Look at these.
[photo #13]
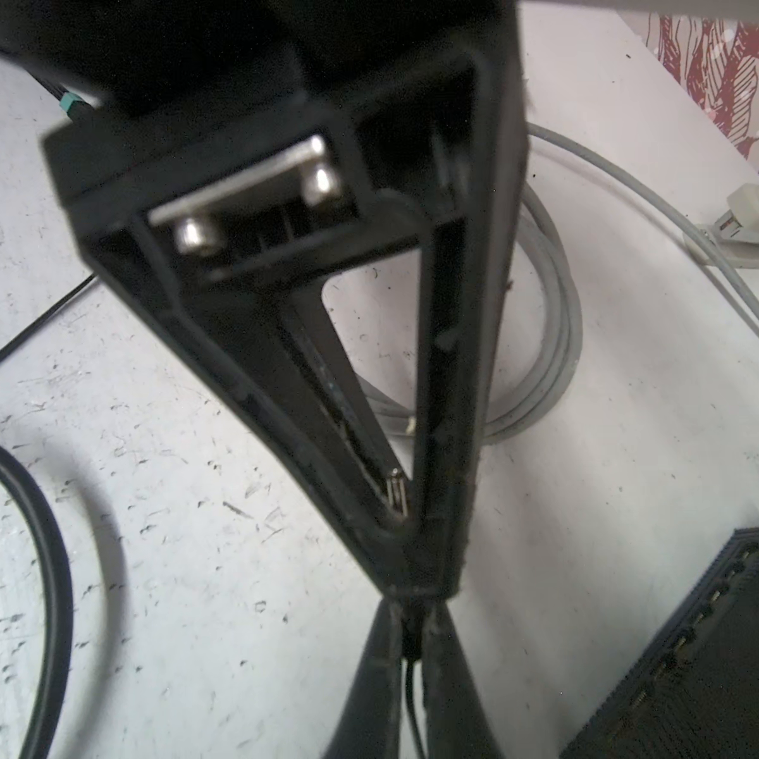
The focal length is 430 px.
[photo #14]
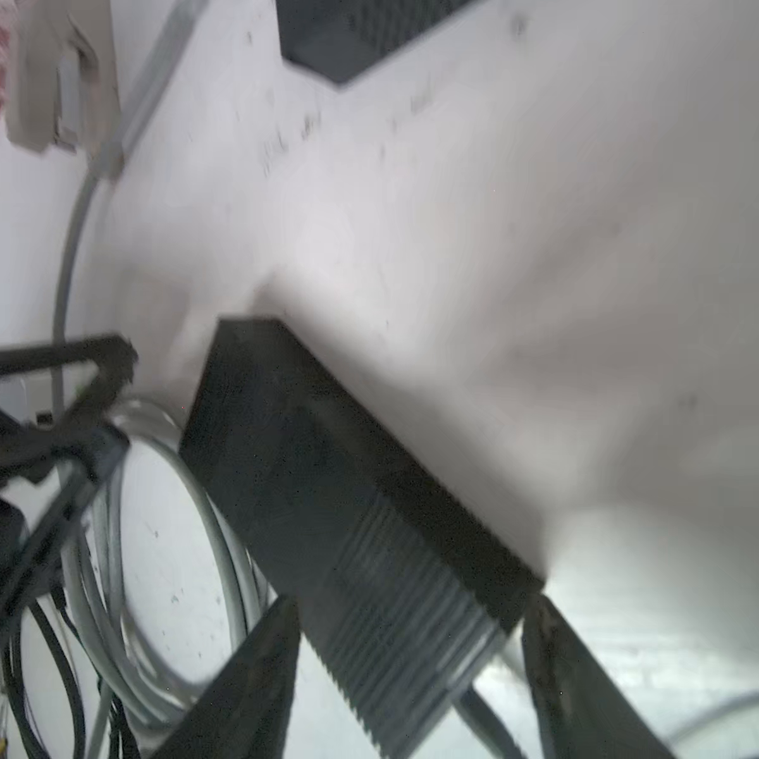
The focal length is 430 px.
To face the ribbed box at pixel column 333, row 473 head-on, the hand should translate 2.3 cm to the left and 0.1 cm up.
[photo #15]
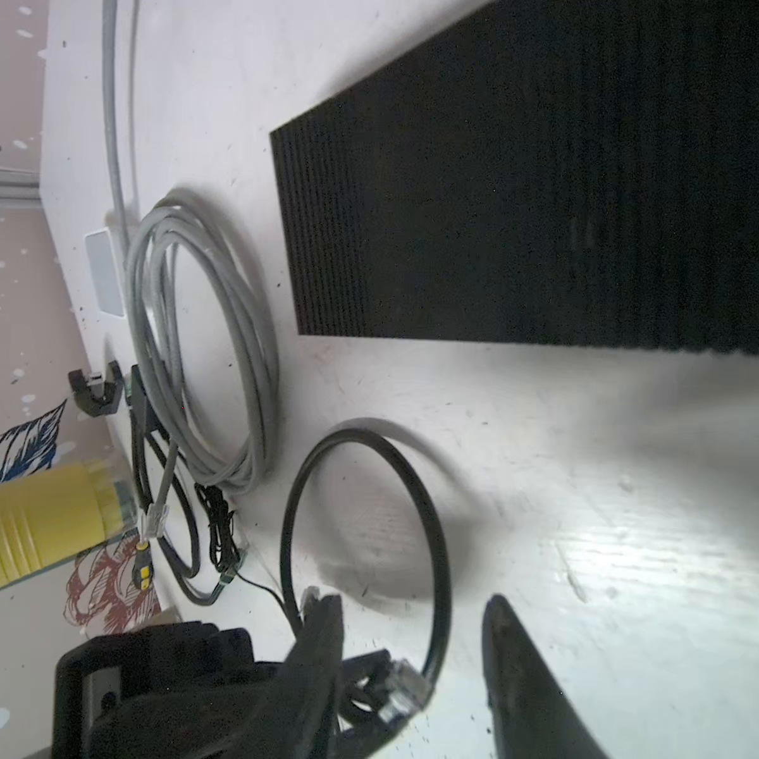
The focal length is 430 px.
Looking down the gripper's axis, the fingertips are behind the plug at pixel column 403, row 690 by 0.9 cm.
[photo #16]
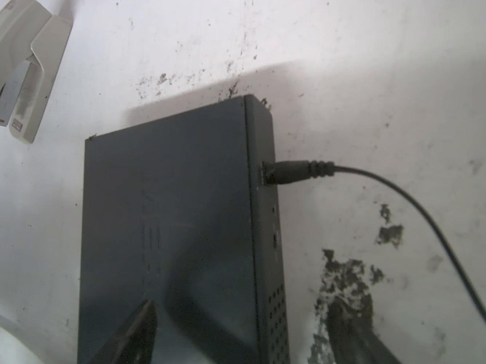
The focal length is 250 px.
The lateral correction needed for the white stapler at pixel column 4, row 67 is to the left.
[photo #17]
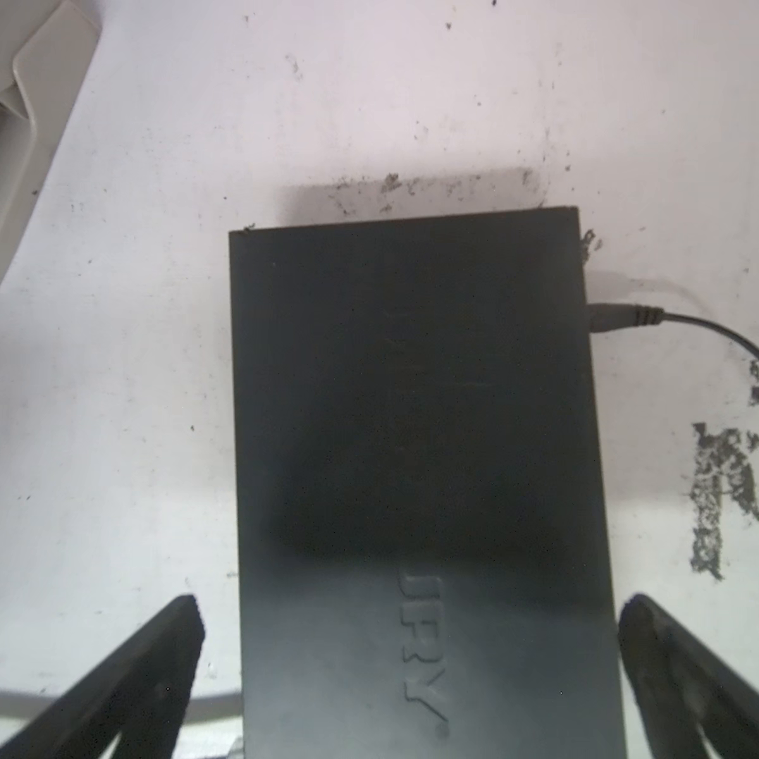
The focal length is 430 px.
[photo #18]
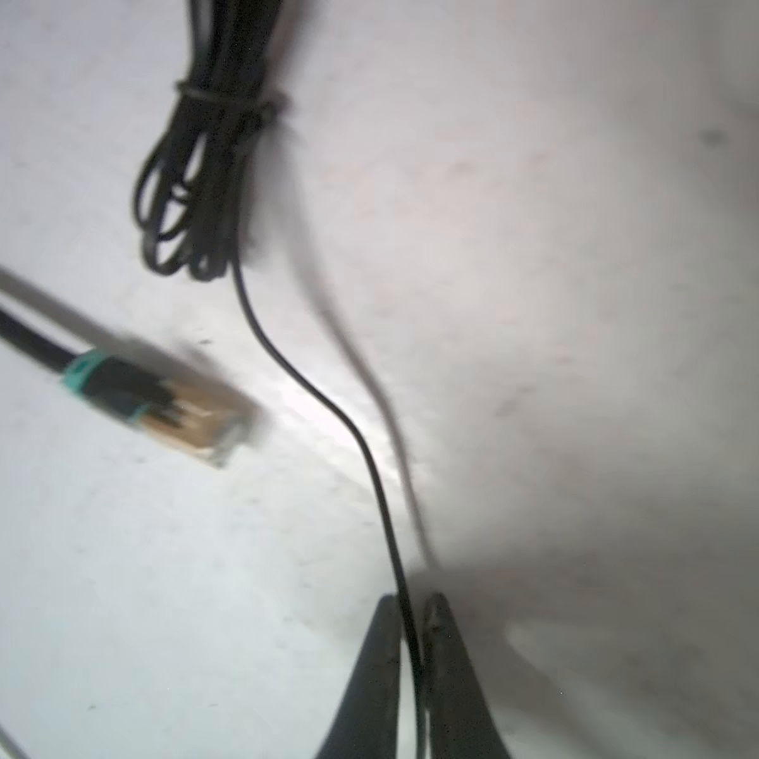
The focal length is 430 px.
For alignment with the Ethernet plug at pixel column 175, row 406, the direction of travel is left.
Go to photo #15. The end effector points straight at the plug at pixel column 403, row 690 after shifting 0.2 cm to the left and 4.4 cm down.
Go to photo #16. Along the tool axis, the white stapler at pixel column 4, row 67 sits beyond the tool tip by 13.2 cm.
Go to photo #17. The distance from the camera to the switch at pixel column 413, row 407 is 12.1 cm.
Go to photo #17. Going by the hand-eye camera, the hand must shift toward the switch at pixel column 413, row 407 up.
